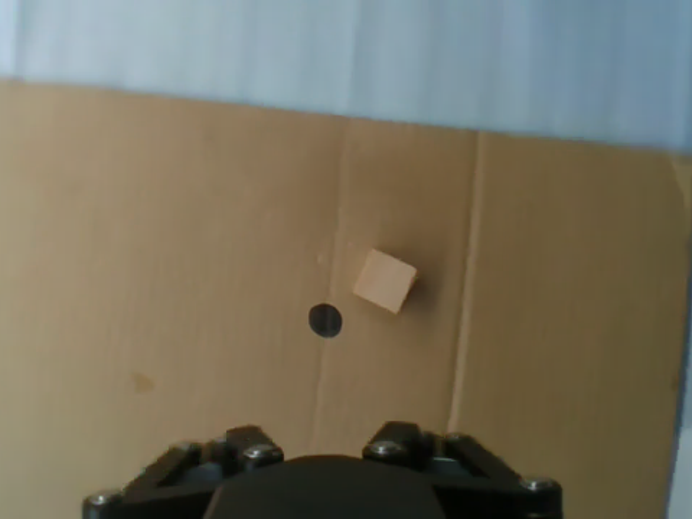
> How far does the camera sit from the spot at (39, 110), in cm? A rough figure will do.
It's 41 cm away.
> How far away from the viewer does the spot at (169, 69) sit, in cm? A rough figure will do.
The spot at (169, 69) sits about 42 cm away.
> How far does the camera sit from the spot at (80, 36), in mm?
It's 414 mm away.
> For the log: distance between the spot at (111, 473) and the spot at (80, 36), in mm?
It's about 278 mm.
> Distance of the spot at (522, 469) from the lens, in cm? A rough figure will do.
Looks like 42 cm.
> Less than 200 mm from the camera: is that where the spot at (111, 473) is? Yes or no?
No.
